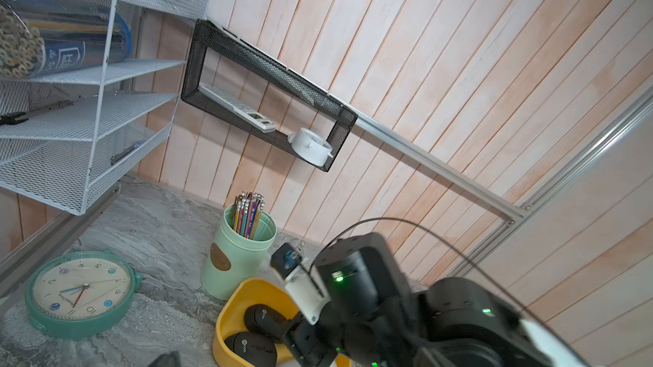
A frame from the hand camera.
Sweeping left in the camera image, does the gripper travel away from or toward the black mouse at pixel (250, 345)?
toward
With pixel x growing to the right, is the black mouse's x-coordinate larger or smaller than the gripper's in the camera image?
smaller
